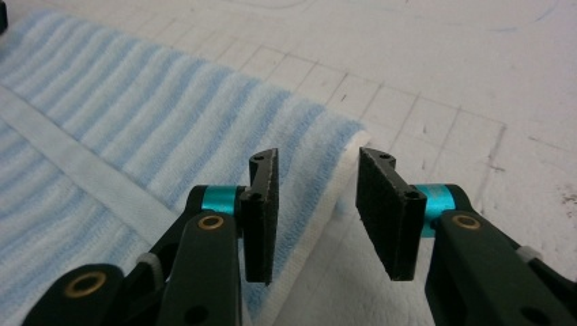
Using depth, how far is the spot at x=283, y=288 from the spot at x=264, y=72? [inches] 4.6 in
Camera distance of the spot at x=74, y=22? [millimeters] 224 mm
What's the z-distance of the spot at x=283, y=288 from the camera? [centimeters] 11.1 cm
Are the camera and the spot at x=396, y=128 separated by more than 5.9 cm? Yes
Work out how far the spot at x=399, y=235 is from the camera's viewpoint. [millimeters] 72 mm
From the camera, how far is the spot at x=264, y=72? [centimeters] 17.0 cm
